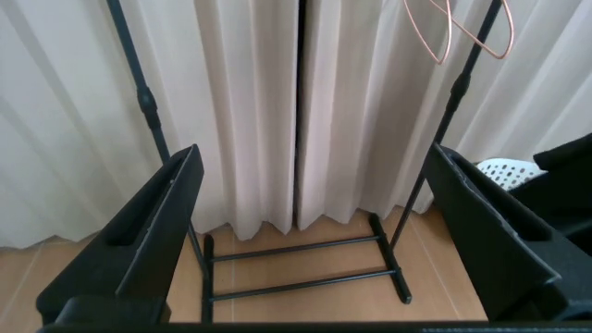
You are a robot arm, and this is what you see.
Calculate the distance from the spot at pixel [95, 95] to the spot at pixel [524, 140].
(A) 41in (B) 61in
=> (B) 61in
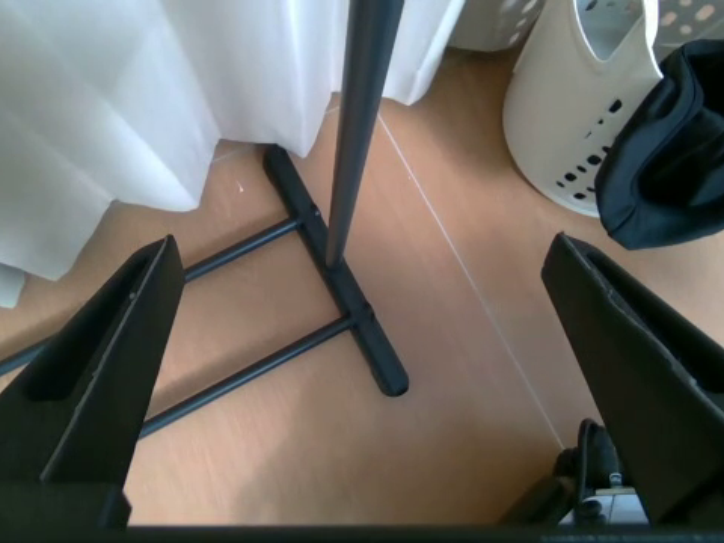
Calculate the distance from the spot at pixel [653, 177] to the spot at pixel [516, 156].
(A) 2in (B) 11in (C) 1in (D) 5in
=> (B) 11in
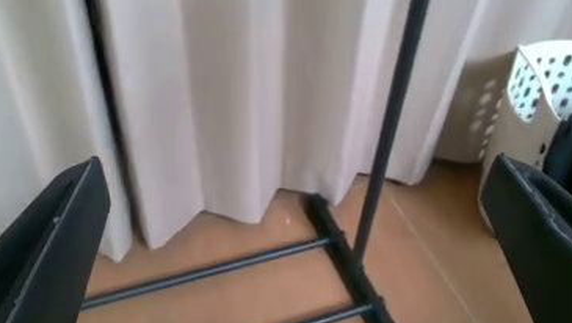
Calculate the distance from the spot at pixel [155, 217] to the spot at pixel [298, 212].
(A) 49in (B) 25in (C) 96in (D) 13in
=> (D) 13in
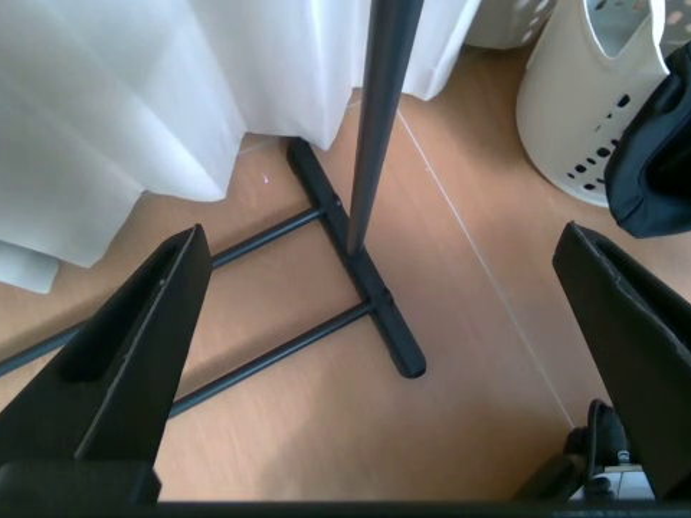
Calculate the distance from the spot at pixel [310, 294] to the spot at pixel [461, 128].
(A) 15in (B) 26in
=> (A) 15in
